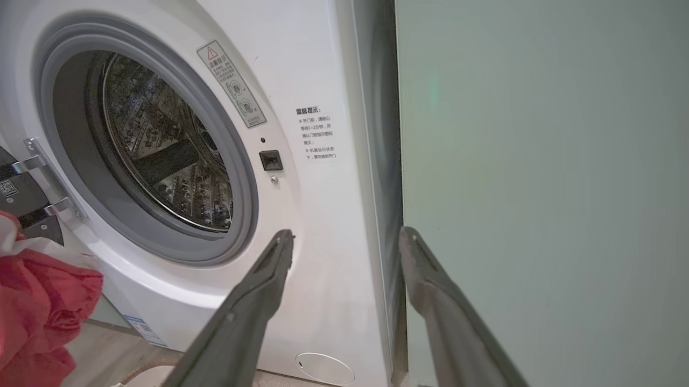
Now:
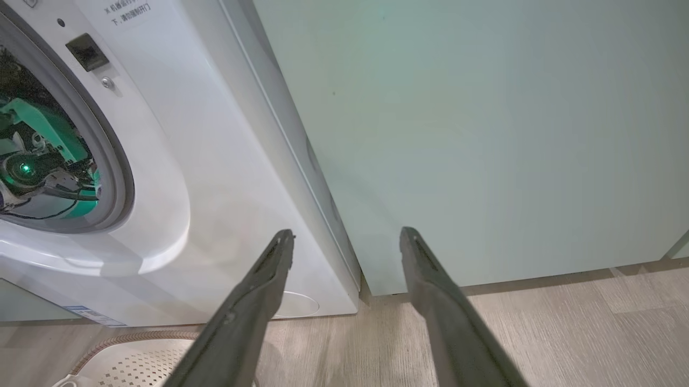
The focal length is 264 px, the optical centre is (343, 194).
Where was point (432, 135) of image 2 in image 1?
[502, 268]
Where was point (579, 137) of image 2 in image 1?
[621, 294]
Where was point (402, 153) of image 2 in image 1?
[474, 275]
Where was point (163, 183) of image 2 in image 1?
hidden
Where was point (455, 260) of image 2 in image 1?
hidden
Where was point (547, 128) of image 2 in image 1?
[596, 282]
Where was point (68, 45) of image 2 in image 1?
[260, 153]
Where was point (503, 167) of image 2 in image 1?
[555, 303]
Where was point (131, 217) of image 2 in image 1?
[231, 263]
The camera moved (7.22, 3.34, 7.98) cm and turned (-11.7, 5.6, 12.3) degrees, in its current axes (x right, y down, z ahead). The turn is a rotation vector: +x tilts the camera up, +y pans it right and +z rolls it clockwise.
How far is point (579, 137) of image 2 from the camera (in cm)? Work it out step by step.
In image 1: (621, 294)
Lens distortion: too large to triangulate
Depth ≈ 20.9 cm
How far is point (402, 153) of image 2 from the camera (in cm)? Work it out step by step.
In image 1: (474, 275)
Lens distortion: small
With the camera's turn undone = (474, 275) rotated by (11.7, -5.6, -12.3) degrees = (448, 192)
Shift in x = 448 − 402 = 46 px
Pixels from centre = 448 − 343 = 105 px
Depth = (focal length × move right − pixels from centre × move ahead) / shift = (264 × 7.22 − 105 × 7.98) / 46 = (1906.08 − 837.9) / 46 = 1068.18 / 46 = 23.2 cm
